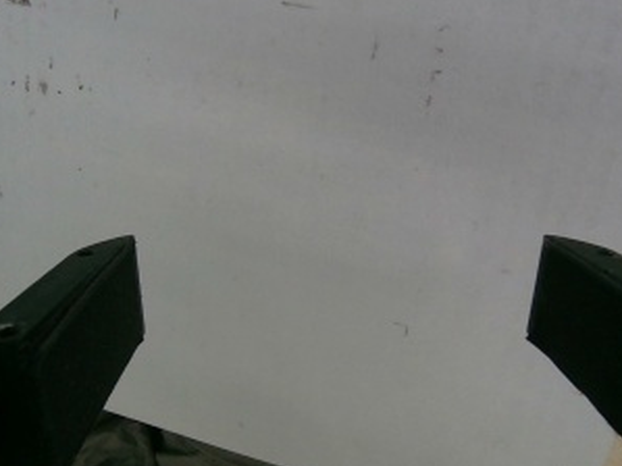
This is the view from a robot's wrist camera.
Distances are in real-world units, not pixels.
Determine the distance from point [546, 105] to point [525, 281].

7.6 centimetres

Need depth of point [381, 46] from the camera.

19.4 centimetres

Please determine how far apart point [292, 323] and point [381, 46] are.

13.7 centimetres

Find out if point [294, 182] is farther than 50 centimetres from the camera

no

What's the camera depth reading for point [308, 42]?

19.9 centimetres

Can you tell how far point [292, 323] is from the camera?

23.2 centimetres

Give the depth of point [525, 281] relative to the camera.

20.5 centimetres

